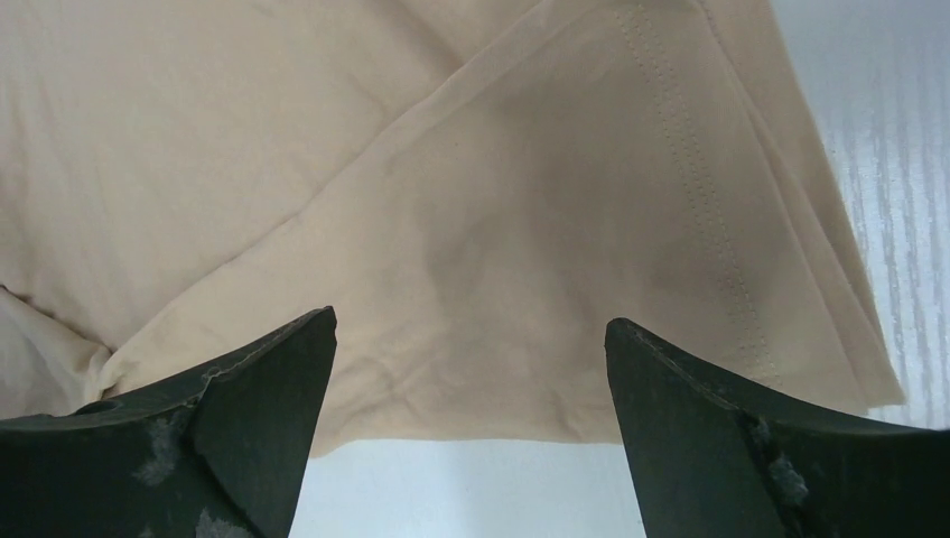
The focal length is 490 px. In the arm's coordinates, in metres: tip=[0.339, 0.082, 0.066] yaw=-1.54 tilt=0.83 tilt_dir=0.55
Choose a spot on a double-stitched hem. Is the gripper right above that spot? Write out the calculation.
Double-stitched hem: pixel (695, 191)
Going straight down, the gripper lands at: (532, 292)
Error right in the picture ≈ 0.056 m
Error up in the picture ≈ 0.041 m
Picture right, in the arm's axes = (cos(yaw), sin(yaw)) = (cos(-1.54), sin(-1.54)) = (0.031, -1.000)
Picture up, in the arm's axes = (-sin(yaw), cos(yaw)) = (1.000, 0.031)
Move = error right × picture right + error up × picture up = 0.056 × (0.031, -1.000) + 0.041 × (1.000, 0.031) = (0.043, -0.055) m
Target = tip + move = (0.339, 0.082) + (0.043, -0.055) = (0.382, 0.027) m
Distance to move = √(0.043² + (-0.055)²) = 0.070 m
Lined up (within 0.02 m)? 0.070 ≥ 0.02, so no
